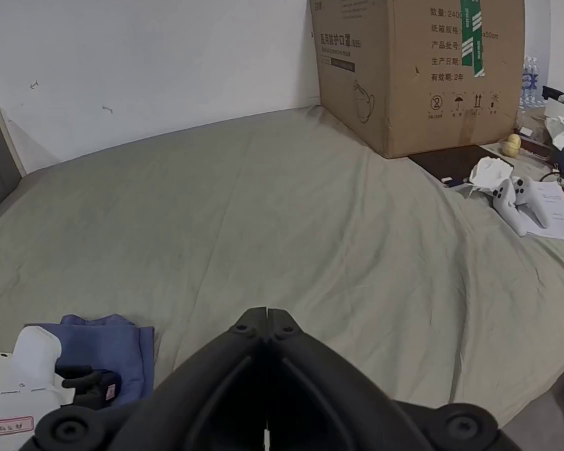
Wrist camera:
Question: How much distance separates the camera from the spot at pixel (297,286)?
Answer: The spot at pixel (297,286) sits about 16.1 in away.

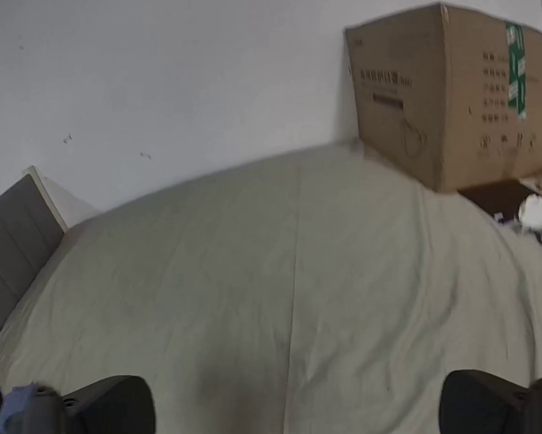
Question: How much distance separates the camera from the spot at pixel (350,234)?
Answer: The spot at pixel (350,234) sits about 22.0 in away.

